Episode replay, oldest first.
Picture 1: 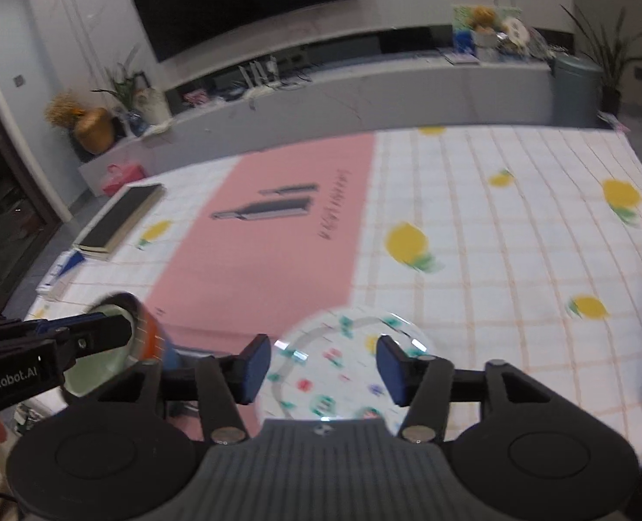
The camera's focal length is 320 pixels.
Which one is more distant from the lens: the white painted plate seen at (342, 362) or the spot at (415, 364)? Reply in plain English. That would be the white painted plate seen at (342, 362).
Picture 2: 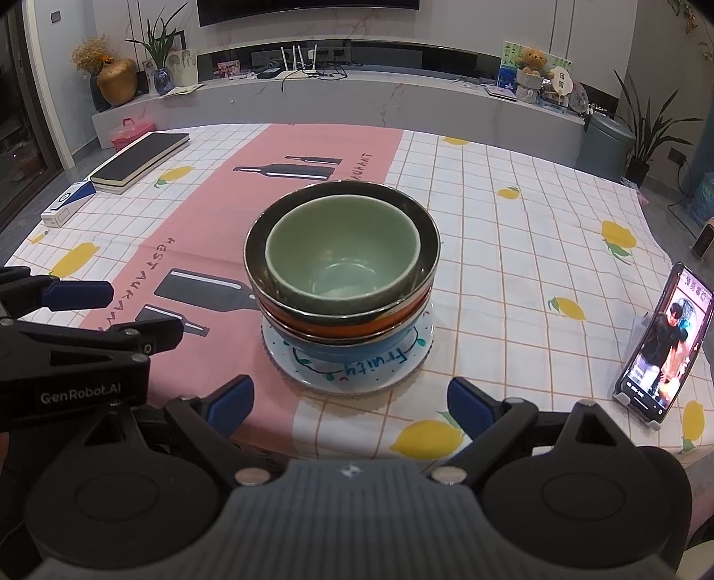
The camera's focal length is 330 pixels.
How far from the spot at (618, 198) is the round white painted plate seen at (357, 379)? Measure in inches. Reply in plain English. Roughly 25.6 inches.
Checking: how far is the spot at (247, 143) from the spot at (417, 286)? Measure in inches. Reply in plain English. Just about 22.4 inches.
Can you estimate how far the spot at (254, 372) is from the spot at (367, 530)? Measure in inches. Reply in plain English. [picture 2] roughly 10.0 inches
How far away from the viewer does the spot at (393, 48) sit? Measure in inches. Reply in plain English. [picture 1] Roughly 56.7 inches.
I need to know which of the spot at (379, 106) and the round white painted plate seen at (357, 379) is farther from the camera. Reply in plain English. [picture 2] The spot at (379, 106) is further.
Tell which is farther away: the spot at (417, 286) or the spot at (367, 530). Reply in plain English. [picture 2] I think the spot at (417, 286).
